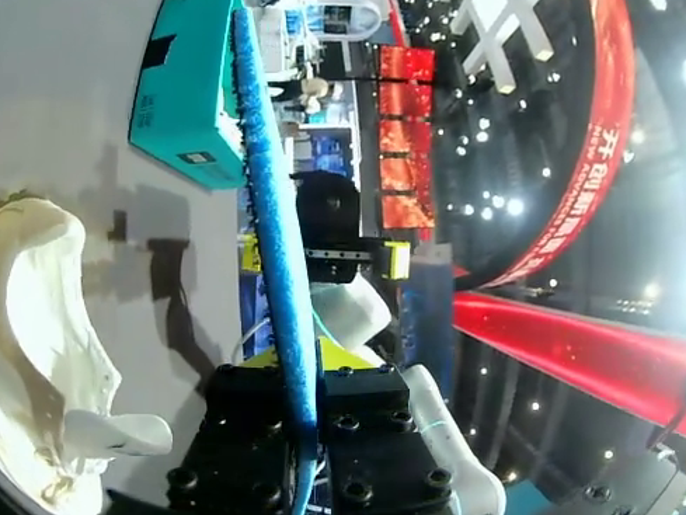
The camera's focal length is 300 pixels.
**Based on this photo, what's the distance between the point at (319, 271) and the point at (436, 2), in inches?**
296 inches.

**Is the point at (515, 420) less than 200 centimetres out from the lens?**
Nope.

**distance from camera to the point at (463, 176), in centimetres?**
551 centimetres.

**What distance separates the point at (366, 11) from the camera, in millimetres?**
3929 millimetres.

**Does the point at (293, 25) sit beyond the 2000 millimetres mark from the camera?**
Yep.

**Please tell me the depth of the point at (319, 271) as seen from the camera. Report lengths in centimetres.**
29 centimetres.

